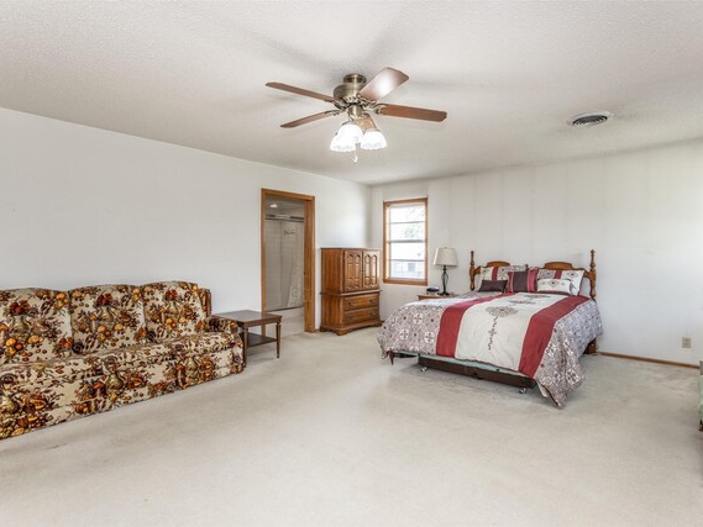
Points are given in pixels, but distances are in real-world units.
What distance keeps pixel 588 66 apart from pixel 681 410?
2751mm

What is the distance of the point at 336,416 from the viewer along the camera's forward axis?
303cm

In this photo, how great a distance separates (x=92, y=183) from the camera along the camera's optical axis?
3.91 m

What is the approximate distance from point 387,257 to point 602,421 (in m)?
4.51

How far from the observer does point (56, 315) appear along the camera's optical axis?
11.2ft

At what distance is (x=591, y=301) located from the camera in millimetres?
4630

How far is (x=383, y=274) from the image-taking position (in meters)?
7.03

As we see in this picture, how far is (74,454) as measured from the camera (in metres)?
2.52

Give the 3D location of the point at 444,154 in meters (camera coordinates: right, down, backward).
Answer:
(1.16, -1.35, -4.86)

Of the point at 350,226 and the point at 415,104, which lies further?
the point at 350,226

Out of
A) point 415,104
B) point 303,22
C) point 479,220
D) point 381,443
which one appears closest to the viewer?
point 303,22

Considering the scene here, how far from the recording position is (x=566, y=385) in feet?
10.3

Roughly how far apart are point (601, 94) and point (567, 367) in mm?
2172

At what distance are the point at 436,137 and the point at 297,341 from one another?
10.8ft

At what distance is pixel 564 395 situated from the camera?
3.14m

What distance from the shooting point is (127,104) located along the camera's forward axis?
327 cm

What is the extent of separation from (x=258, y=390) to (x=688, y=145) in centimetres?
526

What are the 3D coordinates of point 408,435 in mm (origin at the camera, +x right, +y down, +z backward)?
(398, 1196, -2723)

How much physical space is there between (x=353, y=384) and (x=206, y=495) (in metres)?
1.87

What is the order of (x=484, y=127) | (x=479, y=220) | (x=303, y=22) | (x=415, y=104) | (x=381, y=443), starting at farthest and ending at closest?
(x=479, y=220), (x=484, y=127), (x=415, y=104), (x=381, y=443), (x=303, y=22)

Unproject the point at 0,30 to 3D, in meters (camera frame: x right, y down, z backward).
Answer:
(-1.92, -1.28, -2.20)

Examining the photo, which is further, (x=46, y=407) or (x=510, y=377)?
(x=510, y=377)

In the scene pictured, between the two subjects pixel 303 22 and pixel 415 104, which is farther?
pixel 415 104
